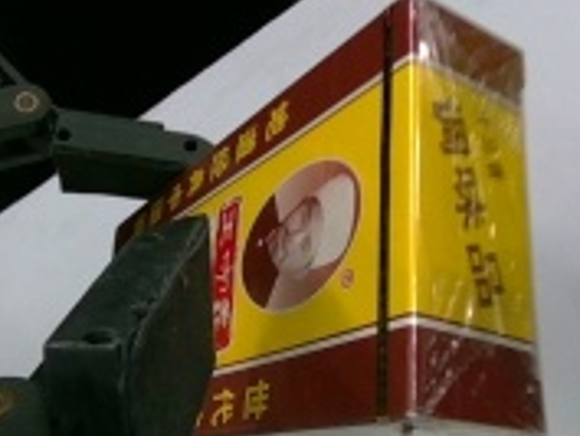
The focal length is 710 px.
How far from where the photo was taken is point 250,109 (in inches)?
18.09

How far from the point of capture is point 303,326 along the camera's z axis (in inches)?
4.07

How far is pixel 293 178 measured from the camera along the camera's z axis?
0.373 feet

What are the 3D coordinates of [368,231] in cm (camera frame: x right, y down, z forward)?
(1.1, 0.2, 9.5)

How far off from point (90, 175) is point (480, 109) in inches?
3.79

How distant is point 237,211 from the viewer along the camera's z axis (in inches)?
5.02

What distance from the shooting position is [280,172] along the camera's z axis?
0.387ft

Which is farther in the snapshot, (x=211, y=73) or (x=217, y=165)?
(x=211, y=73)

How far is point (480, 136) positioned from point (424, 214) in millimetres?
17

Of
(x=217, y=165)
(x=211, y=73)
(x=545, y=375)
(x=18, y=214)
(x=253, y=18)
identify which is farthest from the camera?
(x=253, y=18)

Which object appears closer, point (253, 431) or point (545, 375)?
point (253, 431)

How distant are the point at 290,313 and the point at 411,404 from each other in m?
0.03

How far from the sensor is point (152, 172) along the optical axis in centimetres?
16.0

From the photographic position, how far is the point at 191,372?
8.5 cm

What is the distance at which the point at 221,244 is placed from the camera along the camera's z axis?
129 millimetres

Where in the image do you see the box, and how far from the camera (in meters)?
[375, 257], 0.093 meters

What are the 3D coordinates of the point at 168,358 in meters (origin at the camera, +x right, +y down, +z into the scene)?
(-0.013, 0.015, 0.078)
